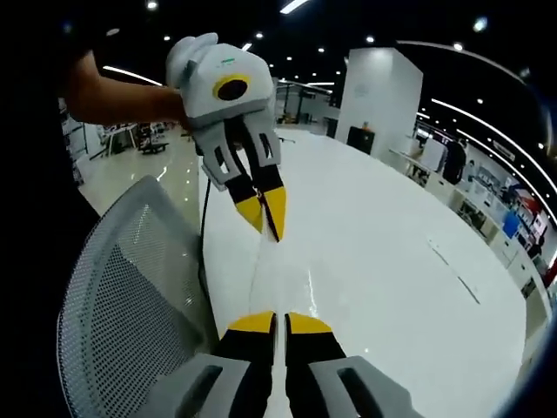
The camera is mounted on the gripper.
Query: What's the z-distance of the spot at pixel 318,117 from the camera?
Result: Depth: 4494 mm.
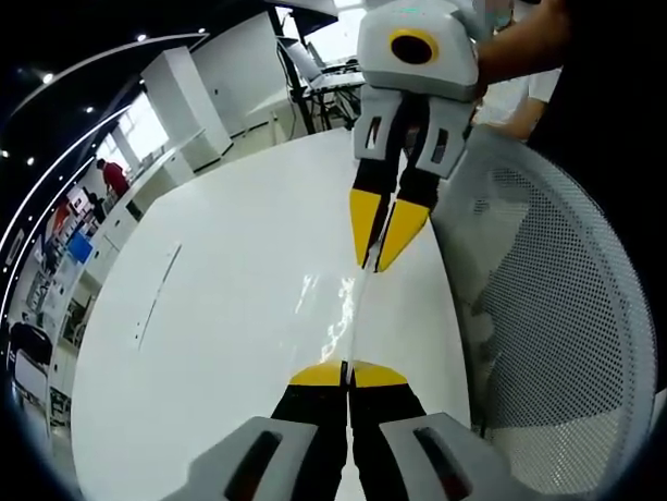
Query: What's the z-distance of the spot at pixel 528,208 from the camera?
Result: Depth: 168 mm.
